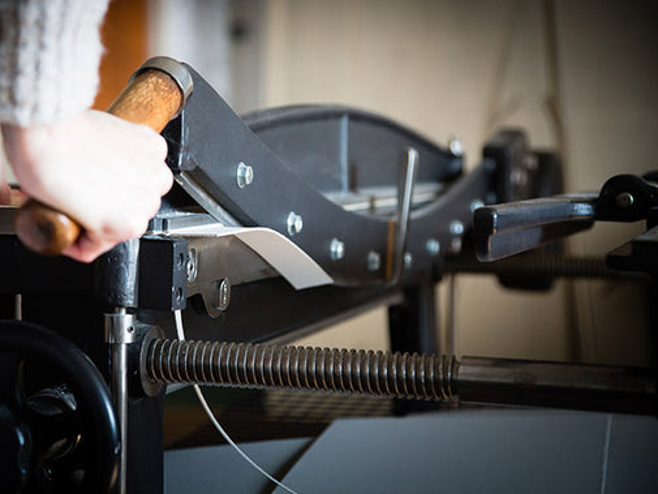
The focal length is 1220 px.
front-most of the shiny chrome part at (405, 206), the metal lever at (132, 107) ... The metal lever
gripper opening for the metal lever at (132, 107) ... 0.031 m
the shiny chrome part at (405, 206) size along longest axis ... 0.109 m
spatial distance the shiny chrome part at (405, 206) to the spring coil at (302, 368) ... 0.346 m
